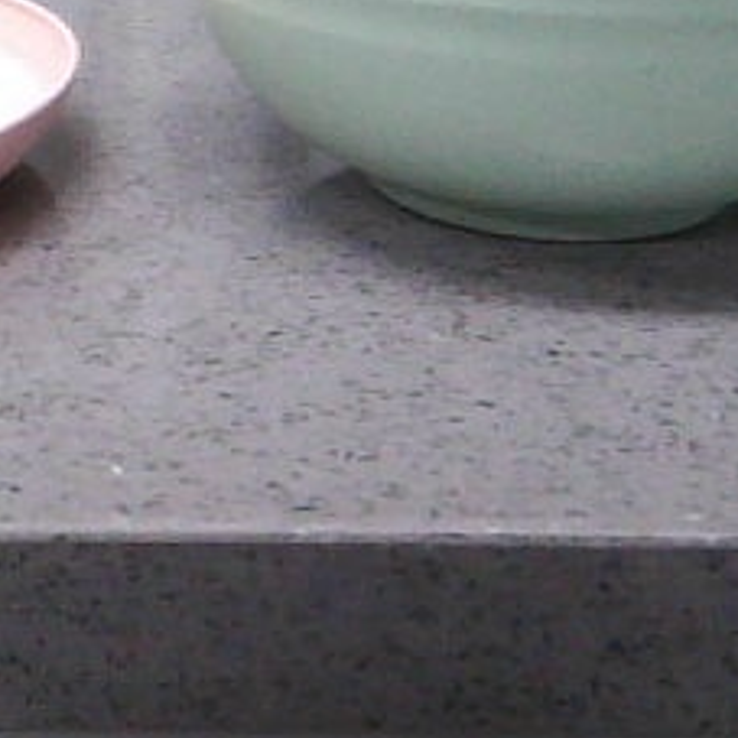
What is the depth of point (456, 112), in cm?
30.5
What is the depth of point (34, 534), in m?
0.25
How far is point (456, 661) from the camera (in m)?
0.26
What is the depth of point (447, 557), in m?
0.25
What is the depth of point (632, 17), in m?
0.28
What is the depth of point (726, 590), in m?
0.25
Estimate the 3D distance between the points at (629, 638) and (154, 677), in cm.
7.7
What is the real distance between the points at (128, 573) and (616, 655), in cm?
8.0
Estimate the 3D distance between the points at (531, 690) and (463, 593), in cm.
2.3
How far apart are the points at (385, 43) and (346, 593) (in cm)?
10.8
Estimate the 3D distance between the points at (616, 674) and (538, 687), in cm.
1.3
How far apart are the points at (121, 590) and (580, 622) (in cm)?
7.4
